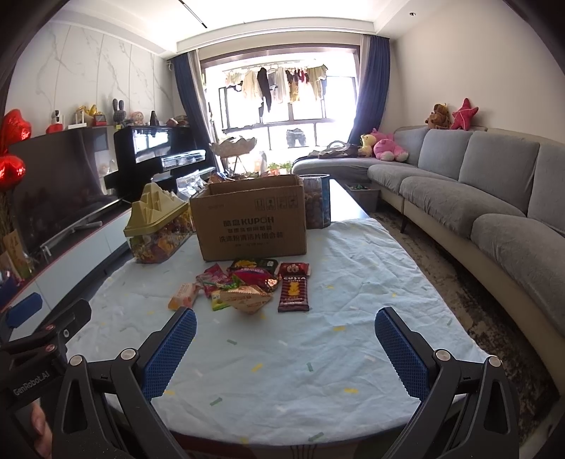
The distance between the lens and pixel <202, 123> is 2.42m.
The vector from pixel <216, 136> to pixel <416, 92> has a length of 3.44m.
Going straight from pixel <256, 70> to pixel <266, 414> covers 3.89m.
